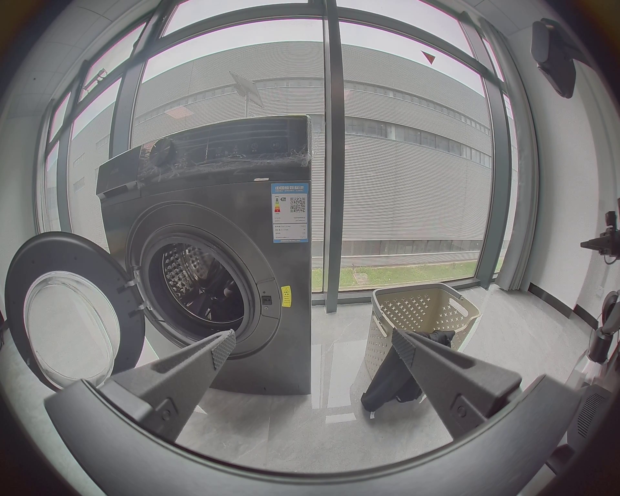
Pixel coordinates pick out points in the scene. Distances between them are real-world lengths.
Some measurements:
The spot at pixel (274,373) and the spot at pixel (357,390) sit about 346 millimetres from each other.
Measured from the camera, the spot at pixel (440,273) is 1150 millimetres away.
Seen from the camera, the spot at pixel (229,224) lies at a depth of 301 millimetres.
